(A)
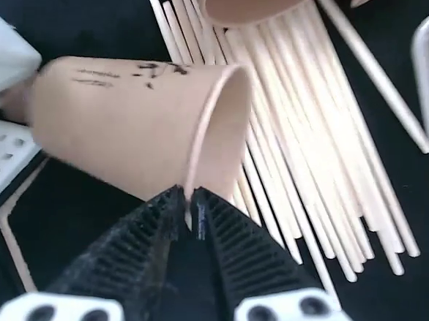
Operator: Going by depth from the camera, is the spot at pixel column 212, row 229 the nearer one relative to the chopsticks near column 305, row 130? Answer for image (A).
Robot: yes
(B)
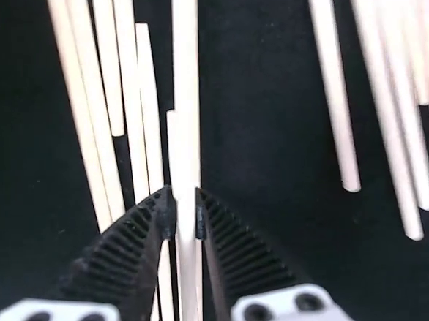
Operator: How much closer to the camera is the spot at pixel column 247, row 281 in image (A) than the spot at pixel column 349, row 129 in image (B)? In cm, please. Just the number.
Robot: 4.2
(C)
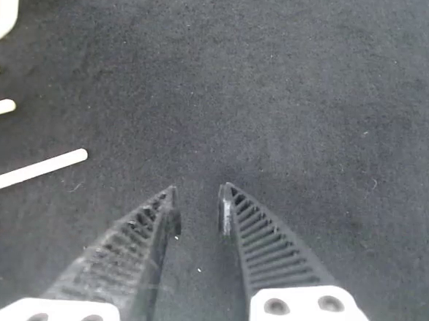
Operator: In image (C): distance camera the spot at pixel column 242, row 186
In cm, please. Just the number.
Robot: 16.4
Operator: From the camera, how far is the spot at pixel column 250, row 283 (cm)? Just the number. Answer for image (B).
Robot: 8.8
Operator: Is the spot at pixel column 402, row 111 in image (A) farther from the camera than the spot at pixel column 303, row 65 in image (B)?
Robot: yes
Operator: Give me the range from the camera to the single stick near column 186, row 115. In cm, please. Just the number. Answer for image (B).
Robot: 11.9
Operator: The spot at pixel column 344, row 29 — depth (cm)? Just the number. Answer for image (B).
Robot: 11.5
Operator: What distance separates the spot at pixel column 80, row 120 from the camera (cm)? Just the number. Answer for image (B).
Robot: 12.0
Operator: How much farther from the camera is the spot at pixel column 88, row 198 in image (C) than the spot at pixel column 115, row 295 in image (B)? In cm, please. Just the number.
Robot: 7.2
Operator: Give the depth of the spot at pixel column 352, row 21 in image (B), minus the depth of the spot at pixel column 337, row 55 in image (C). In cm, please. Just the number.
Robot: -7.1
